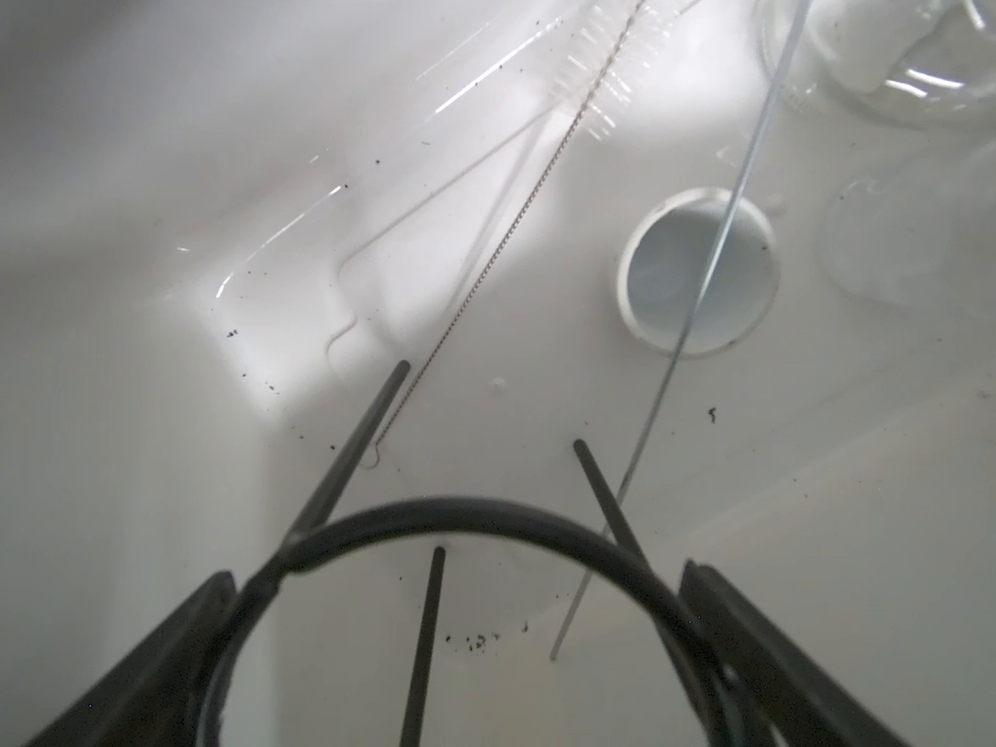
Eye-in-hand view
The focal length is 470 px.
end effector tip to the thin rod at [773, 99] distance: 173mm.
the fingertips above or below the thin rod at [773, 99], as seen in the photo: Below.
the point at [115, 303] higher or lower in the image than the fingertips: Higher.
